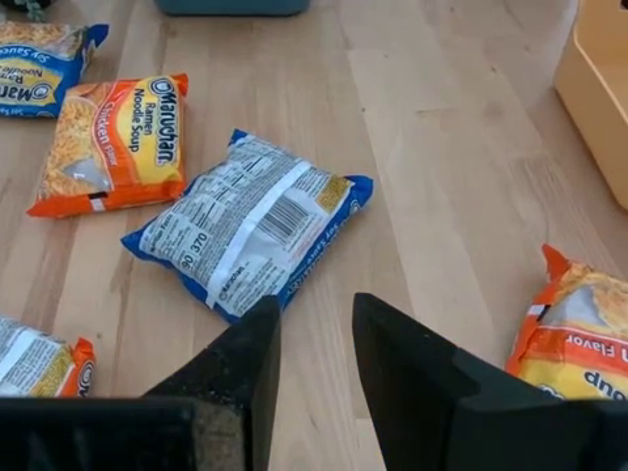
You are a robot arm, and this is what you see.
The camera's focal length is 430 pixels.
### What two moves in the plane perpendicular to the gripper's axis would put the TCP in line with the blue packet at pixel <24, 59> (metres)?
0.245 meters to the left and 0.074 meters up.

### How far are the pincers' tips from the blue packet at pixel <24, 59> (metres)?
0.418 meters.

